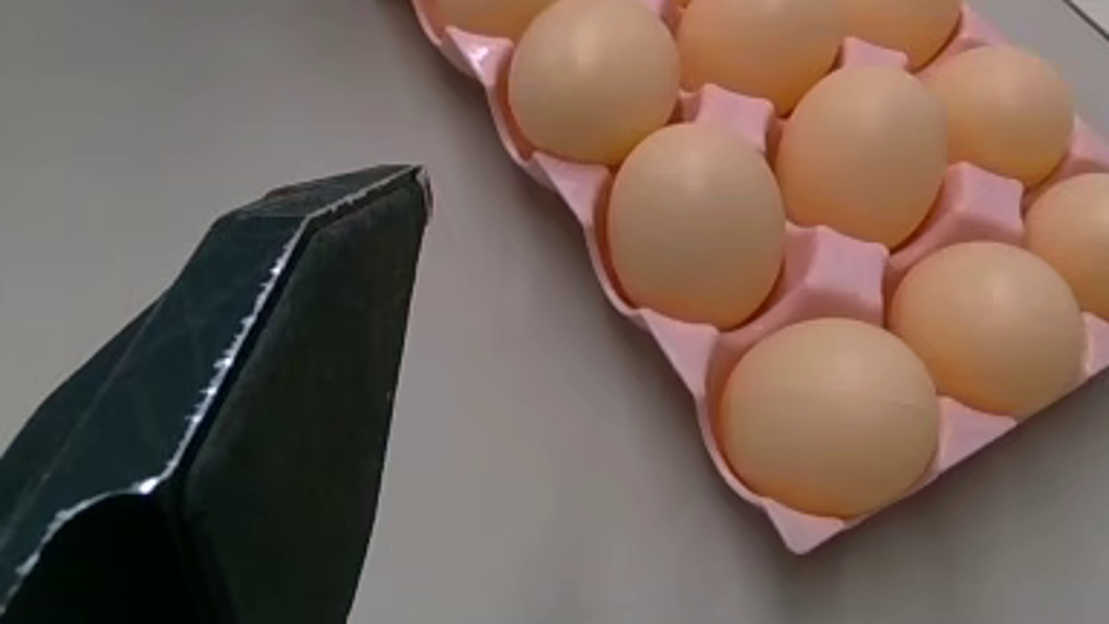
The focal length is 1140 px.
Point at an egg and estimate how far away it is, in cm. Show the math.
Pixel: (827, 411)
Edge pixels: (717, 418), (937, 418)
Size in pixels = 937 - 717 = 220 px
True size: about 4.4 cm
Depth = focal length * true size / size in pixels = 1140 * 4.4 / 220 = 22.8 cm
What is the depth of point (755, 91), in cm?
28.4
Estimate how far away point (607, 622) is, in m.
0.22
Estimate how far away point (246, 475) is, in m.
0.06
